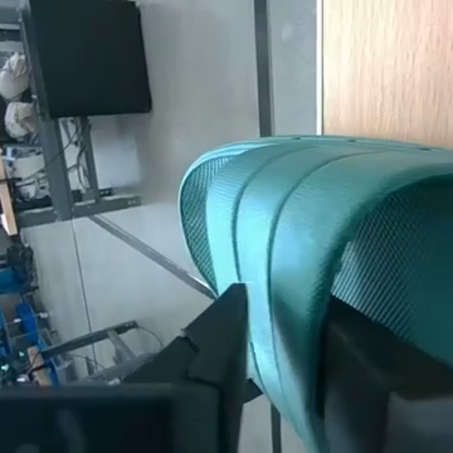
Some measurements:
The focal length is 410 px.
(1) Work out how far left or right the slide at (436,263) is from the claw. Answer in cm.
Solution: 4.3 cm right.
